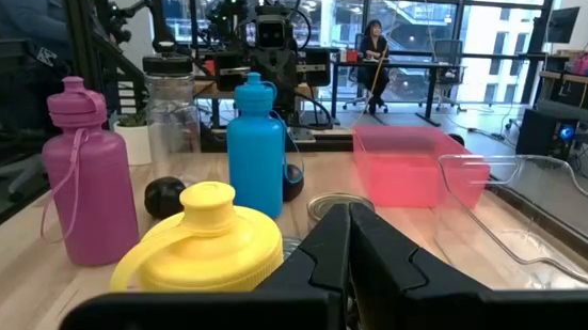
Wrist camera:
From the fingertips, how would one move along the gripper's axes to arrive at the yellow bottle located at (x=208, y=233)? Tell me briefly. 4.4cm left, 0.0cm down and 0.6cm back.
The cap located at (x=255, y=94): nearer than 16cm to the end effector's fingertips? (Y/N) N
